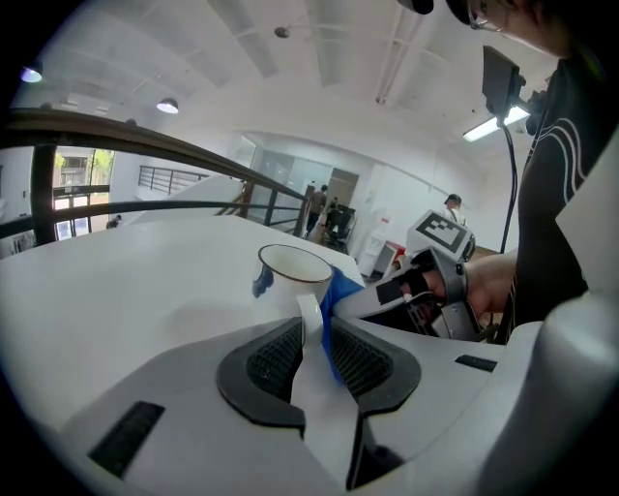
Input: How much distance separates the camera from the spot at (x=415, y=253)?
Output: 14.9 cm
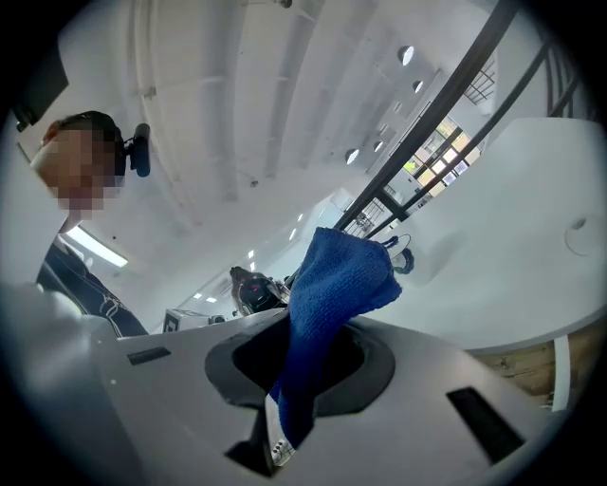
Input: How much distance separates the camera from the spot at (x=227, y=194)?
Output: 330.9 cm
